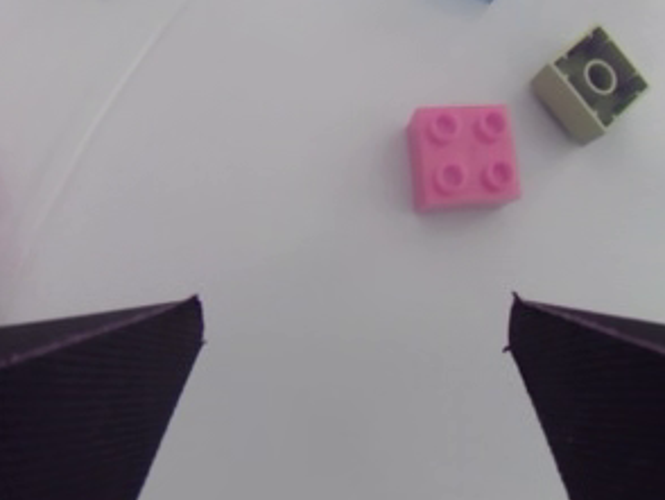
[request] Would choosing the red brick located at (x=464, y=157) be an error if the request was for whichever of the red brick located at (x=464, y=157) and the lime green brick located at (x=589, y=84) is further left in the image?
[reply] no
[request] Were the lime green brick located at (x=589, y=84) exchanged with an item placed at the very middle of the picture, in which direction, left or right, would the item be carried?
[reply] right
